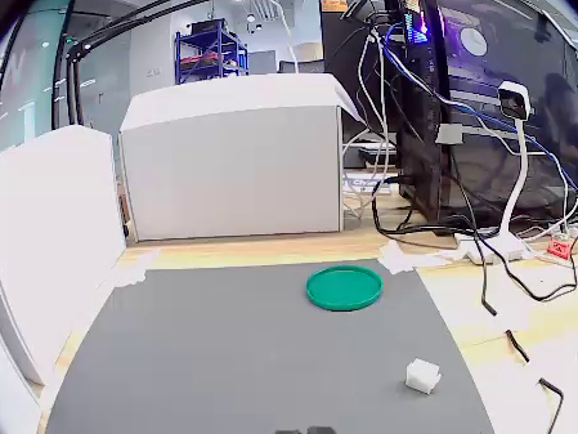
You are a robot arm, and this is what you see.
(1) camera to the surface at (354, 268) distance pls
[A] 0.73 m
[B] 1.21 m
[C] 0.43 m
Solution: C
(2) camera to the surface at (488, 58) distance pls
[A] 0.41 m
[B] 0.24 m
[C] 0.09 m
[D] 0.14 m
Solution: A
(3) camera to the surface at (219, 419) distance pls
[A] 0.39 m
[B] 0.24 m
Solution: B
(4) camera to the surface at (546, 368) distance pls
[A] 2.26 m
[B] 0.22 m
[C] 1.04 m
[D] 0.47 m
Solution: B
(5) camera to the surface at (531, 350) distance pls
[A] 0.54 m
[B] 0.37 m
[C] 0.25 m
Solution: C
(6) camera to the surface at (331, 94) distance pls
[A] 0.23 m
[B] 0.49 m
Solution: B
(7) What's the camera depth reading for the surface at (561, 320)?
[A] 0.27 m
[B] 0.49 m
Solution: A
